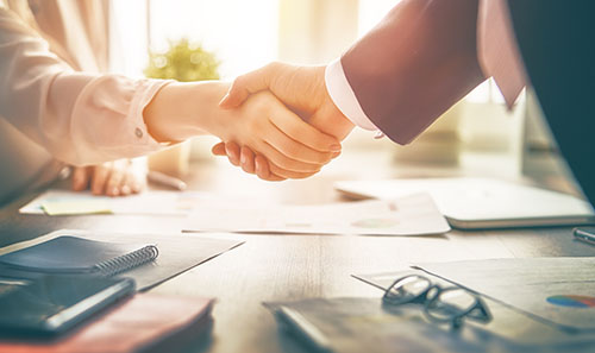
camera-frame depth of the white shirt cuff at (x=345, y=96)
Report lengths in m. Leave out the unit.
1.035
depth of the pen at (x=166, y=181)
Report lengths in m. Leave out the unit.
1.434
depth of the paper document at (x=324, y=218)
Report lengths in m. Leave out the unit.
1.118
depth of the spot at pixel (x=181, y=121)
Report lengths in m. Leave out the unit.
1.104
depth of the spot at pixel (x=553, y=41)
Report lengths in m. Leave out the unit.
0.715
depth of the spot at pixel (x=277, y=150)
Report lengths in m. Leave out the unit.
1.077
